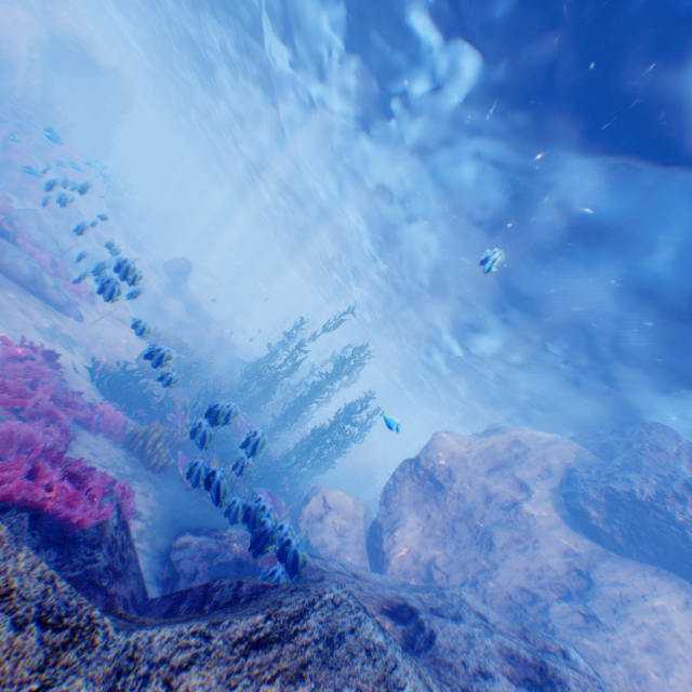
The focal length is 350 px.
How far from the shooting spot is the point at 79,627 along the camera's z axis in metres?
1.69

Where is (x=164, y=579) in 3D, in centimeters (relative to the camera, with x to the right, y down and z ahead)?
(-314, 404, 600)

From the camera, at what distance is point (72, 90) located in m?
28.7

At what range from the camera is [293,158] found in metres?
21.2

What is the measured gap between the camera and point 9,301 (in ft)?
32.7

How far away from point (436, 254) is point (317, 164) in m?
8.87

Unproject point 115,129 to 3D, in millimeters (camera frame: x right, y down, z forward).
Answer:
(-23518, -22086, 35250)

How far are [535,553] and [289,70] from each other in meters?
20.0

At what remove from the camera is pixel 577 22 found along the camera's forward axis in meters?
6.13

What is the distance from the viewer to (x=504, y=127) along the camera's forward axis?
28.4 feet

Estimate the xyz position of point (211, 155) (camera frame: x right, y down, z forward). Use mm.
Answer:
(-16049, -22752, 41250)

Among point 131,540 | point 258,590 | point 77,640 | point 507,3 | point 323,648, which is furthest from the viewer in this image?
point 507,3

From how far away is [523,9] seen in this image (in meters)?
6.63

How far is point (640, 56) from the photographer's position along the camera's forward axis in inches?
228

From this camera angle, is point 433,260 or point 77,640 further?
point 433,260

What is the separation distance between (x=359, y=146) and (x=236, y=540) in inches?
577

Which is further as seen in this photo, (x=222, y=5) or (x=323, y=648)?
(x=222, y=5)

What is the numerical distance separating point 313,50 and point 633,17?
10581 mm

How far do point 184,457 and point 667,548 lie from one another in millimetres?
13305

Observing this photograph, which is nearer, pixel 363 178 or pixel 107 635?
pixel 107 635

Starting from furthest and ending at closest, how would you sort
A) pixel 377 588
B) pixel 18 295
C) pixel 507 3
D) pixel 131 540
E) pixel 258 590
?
pixel 18 295, pixel 507 3, pixel 377 588, pixel 131 540, pixel 258 590

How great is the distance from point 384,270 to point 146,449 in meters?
17.0

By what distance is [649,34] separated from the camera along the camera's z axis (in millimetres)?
5535
